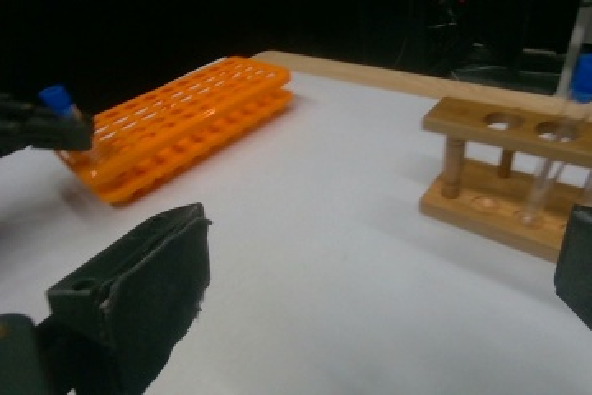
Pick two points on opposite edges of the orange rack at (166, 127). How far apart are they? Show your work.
Physical size ≈ 24.0 cm
Edges: (80, 177), (274, 66)
Apparent size = √((274 − 80)² + (177 − 66)²) = 224 px
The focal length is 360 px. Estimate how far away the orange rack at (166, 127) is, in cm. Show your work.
Depth = focal length × physical size ÷ apparent size = 360 × 24.0 ÷ 224 = 38.6 cm
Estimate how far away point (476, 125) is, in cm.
21.3
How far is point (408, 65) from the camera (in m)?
1.616
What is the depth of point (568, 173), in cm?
29.6
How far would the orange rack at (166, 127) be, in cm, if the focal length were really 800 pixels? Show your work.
Depth = focal length × physical size ÷ apparent size = 800 × 24.0 ÷ 224 = 85.7 cm
